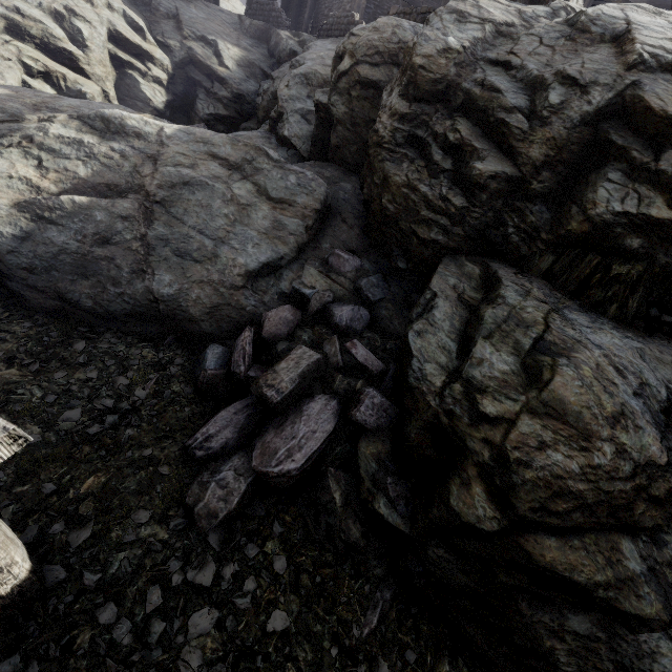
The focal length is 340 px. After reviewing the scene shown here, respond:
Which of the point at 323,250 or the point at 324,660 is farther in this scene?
the point at 323,250

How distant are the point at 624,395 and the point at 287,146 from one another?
9850mm

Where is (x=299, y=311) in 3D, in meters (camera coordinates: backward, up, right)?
(-5.85, 0.43, -0.63)

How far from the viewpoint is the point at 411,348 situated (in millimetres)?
3971

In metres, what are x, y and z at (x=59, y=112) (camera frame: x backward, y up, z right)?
(-5.84, 3.88, -4.81)

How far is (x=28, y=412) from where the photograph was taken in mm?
4230

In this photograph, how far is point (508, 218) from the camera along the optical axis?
15.8ft

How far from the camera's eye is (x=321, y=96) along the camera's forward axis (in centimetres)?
815

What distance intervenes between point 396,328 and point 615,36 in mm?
4762

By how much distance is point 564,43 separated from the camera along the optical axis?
4613mm

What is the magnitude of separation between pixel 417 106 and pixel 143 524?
682 cm

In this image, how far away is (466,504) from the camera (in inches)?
123

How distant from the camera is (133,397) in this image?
4.81 meters

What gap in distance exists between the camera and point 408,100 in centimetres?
535

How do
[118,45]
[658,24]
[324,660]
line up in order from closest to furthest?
[324,660], [658,24], [118,45]

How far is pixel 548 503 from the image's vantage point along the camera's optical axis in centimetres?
292

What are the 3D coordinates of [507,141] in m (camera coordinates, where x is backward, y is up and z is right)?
(-4.60, 2.67, 2.35)

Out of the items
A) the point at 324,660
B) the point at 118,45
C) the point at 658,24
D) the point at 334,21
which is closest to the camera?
the point at 324,660

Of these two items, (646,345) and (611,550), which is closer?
(611,550)

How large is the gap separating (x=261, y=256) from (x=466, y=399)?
14.3 ft

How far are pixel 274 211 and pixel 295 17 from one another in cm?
1995

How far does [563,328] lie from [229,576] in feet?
14.5

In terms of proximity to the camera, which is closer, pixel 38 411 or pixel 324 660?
pixel 324 660
